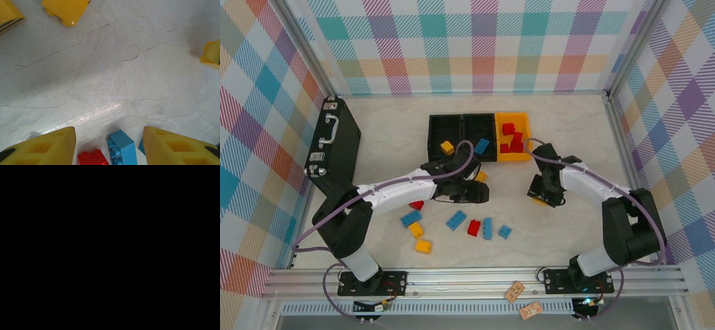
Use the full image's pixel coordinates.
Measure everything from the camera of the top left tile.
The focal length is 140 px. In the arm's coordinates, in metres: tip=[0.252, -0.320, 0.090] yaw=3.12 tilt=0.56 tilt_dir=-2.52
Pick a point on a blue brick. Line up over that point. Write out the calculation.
Blue brick: pixel (120, 147)
Spot straight below the gripper: (81, 106)
Offset right in the picture ≈ 0.035 m
Offset up in the picture ≈ -0.045 m
Picture right, in the arm's axes = (cos(yaw), sin(yaw)) = (cos(3.12), sin(3.12)) = (-1.000, 0.022)
Picture up, in the arm's axes = (-sin(yaw), cos(yaw)) = (-0.022, -1.000)
Move = offset right × picture right + offset up × picture up = 0.035 × (-1.000, 0.022) + (-0.045) × (-0.022, -1.000) = (-0.034, 0.046) m
Goal = tip + move = (0.252, -0.320) + (-0.034, 0.046) = (0.218, -0.274) m
Length of the move = √((-0.034)² + 0.046²) = 0.057 m
Lined up before moving (within 0.02 m)? 0.057 ≥ 0.02, so no
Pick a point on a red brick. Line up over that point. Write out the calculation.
Red brick: pixel (92, 158)
Spot straight below the gripper: (81, 106)
Offset right in the picture ≈ 0.007 m
Offset up in the picture ≈ -0.060 m
Picture right, in the arm's axes = (cos(yaw), sin(yaw)) = (cos(3.12), sin(3.12)) = (-1.000, 0.022)
Picture up, in the arm's axes = (-sin(yaw), cos(yaw)) = (-0.022, -1.000)
Move = offset right × picture right + offset up × picture up = 0.007 × (-1.000, 0.022) + (-0.060) × (-0.022, -1.000) = (-0.006, 0.060) m
Goal = tip + move = (0.252, -0.320) + (-0.006, 0.060) = (0.246, -0.260) m
Length of the move = √((-0.006)² + 0.060²) = 0.060 m
Lined up before moving (within 0.02 m)? 0.060 ≥ 0.02, so no
